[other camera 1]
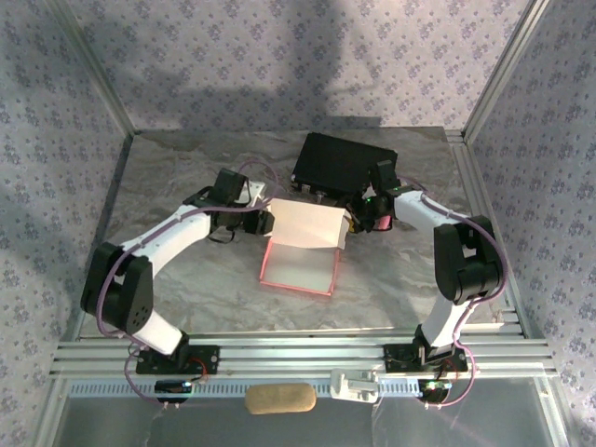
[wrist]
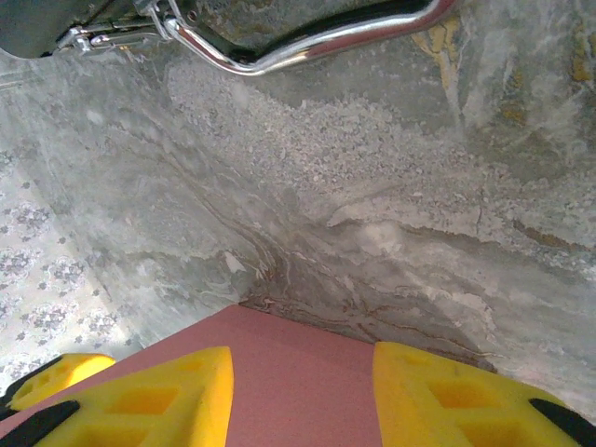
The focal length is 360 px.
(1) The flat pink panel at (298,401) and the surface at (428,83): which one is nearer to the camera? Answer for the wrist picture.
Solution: Closer: the surface at (428,83)
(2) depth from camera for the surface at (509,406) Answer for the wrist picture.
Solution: The surface at (509,406) sits about 2.4 inches away.
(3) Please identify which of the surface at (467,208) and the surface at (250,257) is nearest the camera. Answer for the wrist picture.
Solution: The surface at (467,208), I think.
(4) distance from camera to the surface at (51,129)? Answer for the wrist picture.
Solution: The camera is 16.1 inches from the surface at (51,129).
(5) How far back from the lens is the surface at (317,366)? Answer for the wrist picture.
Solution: I'd estimate 7.2 inches.
